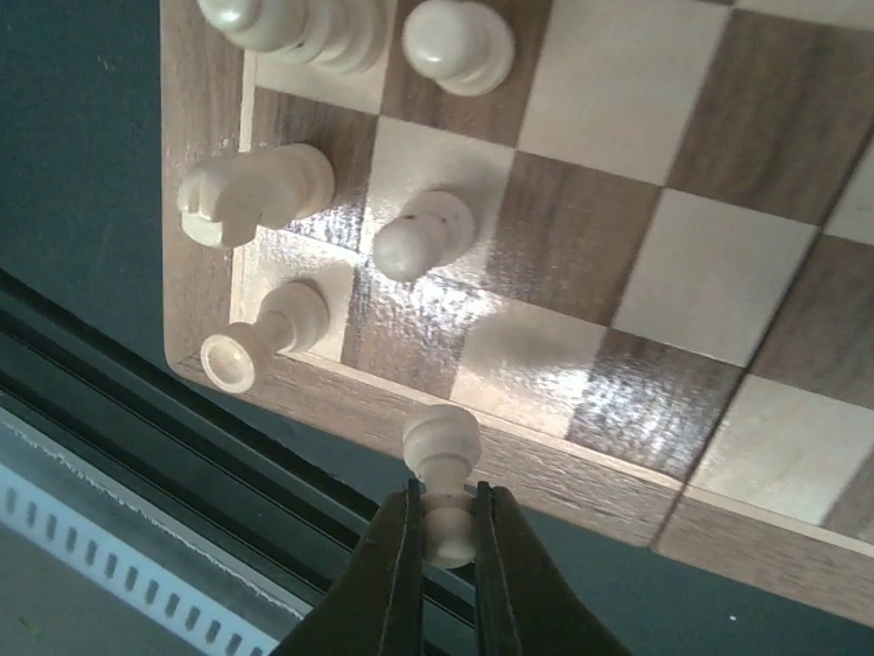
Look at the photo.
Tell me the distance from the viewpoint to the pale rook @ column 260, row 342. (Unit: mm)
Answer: Approx. 111 mm
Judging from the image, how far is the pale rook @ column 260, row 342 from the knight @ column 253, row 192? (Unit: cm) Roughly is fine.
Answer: Approx. 3 cm
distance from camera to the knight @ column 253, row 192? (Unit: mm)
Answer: Approx. 95 mm
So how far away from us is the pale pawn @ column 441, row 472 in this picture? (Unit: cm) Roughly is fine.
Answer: Approx. 9 cm
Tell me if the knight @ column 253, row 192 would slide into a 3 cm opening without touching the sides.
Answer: Yes
